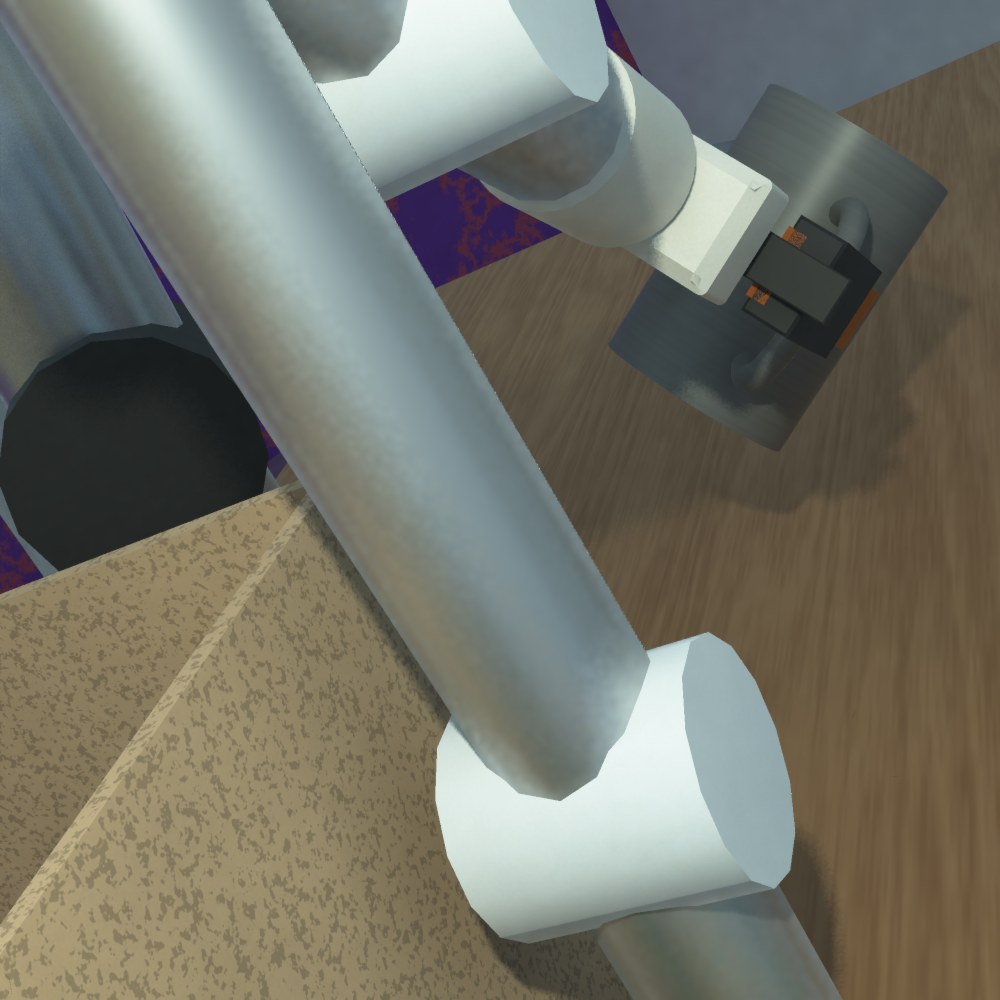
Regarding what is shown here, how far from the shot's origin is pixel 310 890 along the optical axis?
341 mm

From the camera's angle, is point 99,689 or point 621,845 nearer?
point 621,845

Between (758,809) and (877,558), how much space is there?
363 millimetres

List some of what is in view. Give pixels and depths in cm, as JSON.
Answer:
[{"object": "mug", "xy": [732, 342], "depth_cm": 60.5}]

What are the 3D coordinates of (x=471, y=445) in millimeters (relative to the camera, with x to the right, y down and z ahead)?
(-5, -10, 313)

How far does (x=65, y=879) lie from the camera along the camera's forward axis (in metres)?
0.28

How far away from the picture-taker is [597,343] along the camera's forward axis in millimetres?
1126

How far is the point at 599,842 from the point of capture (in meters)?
0.34

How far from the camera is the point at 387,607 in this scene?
0.33 metres

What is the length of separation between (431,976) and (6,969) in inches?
4.90

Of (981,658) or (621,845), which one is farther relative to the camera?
(981,658)

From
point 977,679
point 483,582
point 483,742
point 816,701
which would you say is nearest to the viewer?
point 483,582

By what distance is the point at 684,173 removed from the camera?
44.7cm

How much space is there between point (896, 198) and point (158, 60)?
1.242 ft

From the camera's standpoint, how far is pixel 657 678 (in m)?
0.34

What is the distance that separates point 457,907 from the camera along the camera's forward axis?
0.39 m

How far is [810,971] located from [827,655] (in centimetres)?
28.8

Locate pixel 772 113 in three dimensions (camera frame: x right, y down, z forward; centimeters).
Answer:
(9.9, -14.1, 60.7)
